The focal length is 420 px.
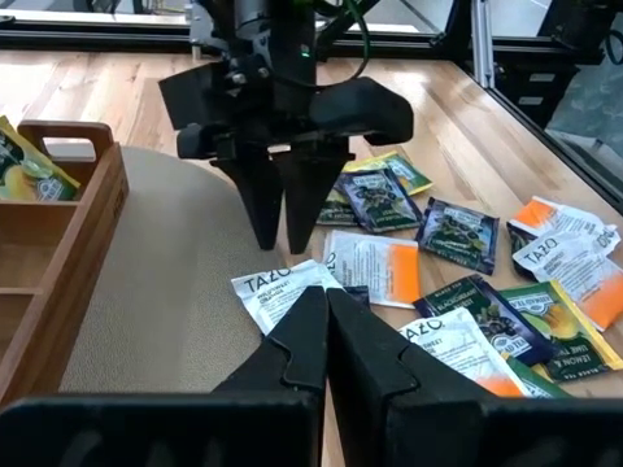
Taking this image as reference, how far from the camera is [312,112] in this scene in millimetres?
241

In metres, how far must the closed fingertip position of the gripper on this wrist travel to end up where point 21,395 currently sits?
0.179

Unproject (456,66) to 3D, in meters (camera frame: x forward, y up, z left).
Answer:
(0.685, 0.268, -0.232)

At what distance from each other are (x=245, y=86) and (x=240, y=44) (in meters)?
0.044

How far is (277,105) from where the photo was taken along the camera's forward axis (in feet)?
0.870

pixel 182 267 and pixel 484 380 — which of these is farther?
pixel 182 267

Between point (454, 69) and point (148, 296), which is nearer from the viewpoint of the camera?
point (148, 296)

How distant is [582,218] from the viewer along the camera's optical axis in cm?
39.1

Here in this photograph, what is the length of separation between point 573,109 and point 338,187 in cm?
241.7

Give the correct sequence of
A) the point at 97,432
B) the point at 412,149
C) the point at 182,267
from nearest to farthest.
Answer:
1. the point at 97,432
2. the point at 182,267
3. the point at 412,149

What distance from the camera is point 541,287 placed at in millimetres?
320

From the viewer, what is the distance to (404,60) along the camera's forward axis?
68.5cm

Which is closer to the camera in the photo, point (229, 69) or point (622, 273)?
point (229, 69)

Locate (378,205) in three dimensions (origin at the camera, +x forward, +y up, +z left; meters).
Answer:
(0.379, 0.025, -0.059)

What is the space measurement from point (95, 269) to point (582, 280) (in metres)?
0.355

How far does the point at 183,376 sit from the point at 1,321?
0.345 ft

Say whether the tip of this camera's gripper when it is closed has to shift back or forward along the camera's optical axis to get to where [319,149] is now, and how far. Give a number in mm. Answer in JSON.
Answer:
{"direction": "forward", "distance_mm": 161}

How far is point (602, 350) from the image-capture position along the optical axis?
285mm

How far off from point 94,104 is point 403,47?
469 mm

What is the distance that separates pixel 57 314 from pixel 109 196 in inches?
4.15

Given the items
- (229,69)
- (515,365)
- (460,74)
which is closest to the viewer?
(229,69)

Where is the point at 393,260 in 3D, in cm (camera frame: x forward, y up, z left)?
(33.5, -2.1, -6.5)

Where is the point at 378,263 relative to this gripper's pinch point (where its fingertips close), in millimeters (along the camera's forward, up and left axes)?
(220, -4, -46)

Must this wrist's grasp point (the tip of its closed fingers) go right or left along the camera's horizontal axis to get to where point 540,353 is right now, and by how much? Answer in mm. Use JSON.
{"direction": "right", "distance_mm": 142}

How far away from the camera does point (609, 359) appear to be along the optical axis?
0.281 metres

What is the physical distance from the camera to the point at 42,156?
313 millimetres

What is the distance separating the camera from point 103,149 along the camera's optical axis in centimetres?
32.6
